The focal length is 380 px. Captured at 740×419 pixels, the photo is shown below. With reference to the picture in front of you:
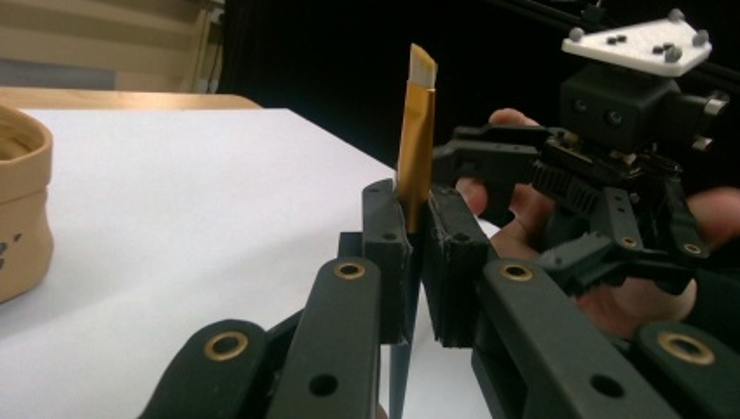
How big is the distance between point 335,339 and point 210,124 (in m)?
0.454

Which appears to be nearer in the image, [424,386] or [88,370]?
[88,370]

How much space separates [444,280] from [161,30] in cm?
186.9

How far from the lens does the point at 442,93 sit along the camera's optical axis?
1.134 meters

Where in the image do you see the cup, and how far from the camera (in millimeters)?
[21, 210], 161 millimeters

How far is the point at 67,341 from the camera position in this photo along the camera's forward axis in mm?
172

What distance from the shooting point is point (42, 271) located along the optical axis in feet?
0.613

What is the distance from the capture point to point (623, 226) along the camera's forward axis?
0.156 m

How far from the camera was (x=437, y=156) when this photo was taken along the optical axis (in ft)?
0.676

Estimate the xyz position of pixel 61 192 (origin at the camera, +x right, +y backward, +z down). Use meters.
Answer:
(-0.209, -0.255, -0.011)

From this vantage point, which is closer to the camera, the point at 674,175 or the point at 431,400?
the point at 674,175

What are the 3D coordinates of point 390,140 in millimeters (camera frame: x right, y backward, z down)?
(66, -1240, -226)

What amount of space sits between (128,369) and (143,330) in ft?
0.076

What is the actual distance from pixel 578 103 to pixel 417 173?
0.497 ft

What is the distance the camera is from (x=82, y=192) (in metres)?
0.263

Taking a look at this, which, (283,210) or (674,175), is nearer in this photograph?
(674,175)

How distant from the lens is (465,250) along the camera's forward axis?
0.262 feet

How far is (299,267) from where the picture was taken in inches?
11.16
